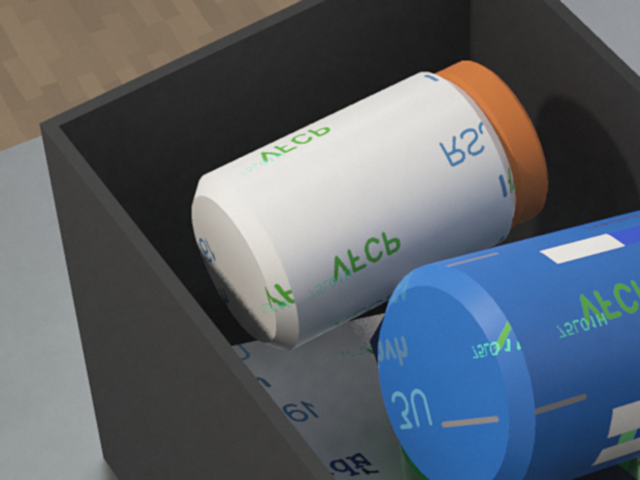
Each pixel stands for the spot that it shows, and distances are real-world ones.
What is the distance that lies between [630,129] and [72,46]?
151.9 centimetres

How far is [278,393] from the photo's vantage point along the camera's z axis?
93.7cm

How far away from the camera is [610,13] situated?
3.914 feet

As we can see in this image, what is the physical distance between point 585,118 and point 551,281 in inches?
6.46

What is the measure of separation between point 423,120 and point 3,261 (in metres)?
0.327

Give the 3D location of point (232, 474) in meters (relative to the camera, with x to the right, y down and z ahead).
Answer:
(-0.032, 0.086, 0.836)

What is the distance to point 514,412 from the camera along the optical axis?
0.731 metres

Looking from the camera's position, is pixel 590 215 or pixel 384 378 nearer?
pixel 384 378

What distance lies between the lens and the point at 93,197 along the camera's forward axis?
83.2 centimetres

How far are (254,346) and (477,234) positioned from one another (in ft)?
0.501

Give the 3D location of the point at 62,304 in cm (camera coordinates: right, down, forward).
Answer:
(-12.3, 3.1, 107.9)

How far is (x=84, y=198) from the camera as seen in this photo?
0.844 metres

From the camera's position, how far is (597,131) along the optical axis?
896 mm

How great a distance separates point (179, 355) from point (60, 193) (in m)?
0.090

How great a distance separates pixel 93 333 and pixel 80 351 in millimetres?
134

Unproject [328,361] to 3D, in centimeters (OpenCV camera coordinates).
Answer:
(0.4, 5.2, 96.4)

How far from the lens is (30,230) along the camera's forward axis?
1.110 metres

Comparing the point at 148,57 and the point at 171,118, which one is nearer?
the point at 171,118

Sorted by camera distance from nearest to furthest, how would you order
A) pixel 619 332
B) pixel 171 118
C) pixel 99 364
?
pixel 619 332, pixel 171 118, pixel 99 364

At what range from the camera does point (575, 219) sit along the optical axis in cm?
94.8

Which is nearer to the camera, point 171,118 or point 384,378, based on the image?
point 384,378

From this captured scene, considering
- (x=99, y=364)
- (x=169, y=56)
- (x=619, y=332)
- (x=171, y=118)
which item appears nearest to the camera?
(x=619, y=332)

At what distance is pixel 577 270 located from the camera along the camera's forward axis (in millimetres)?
758
